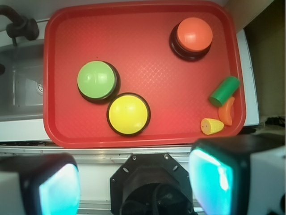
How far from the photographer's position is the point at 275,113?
27.6 cm

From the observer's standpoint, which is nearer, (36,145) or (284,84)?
(284,84)

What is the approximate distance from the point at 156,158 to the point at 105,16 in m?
0.32

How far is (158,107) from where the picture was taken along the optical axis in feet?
1.00

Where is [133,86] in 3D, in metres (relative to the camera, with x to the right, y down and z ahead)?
(-0.004, -0.048, 0.307)

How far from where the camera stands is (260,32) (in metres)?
0.29

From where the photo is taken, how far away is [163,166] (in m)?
0.28

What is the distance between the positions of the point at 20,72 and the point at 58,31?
130mm

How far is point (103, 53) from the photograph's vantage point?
12.31 inches

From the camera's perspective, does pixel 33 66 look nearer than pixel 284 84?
No

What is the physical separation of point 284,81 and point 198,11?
22.9cm

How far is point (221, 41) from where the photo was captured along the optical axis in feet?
1.02

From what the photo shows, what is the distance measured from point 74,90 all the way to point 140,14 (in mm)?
219

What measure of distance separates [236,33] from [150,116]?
0.27m

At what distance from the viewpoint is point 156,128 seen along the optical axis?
0.30 meters

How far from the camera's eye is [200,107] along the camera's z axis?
11.94 inches

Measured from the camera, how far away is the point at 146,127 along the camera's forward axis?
29.4 cm

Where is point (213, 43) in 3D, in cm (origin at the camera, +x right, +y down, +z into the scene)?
(17.0, -14.3, 31.0)

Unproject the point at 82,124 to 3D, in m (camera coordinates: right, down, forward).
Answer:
(-0.113, 0.031, 0.308)

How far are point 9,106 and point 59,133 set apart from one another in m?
0.14
